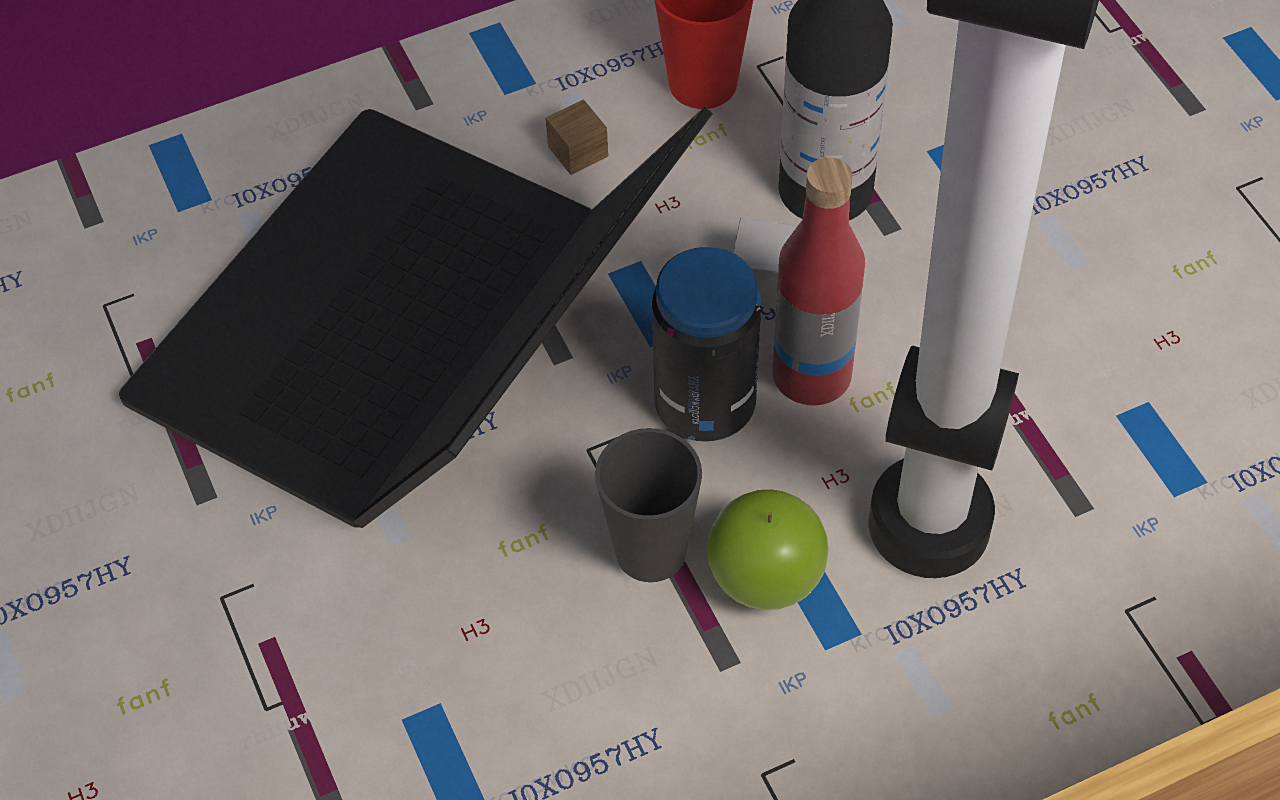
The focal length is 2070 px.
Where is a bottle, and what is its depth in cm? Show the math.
Position in the image: (819, 292)
Endpoints: (778, 277), (862, 284)
Size in the image = sqrt((862 - 778)**2 + (284 - 277)**2) = 84 px
Real size ~ 5.8 cm
Depth = focal length * real size / size in the image = 2070 * 5.8 / 84 = 142.9 cm
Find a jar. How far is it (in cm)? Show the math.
Position in the image: (706, 343)
Endpoints: (653, 344), (758, 344)
Size in the image = 758 - 653 = 105 px
Real size ~ 7.3 cm
Depth = focal length * real size / size in the image = 2070 * 7.3 / 105 = 143.9 cm
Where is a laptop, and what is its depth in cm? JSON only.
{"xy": [381, 314], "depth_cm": 158.0}
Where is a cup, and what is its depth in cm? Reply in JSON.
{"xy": [648, 489], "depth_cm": 145.5}
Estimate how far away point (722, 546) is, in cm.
140.5
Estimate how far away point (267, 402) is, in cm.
153.8
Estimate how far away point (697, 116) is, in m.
1.454
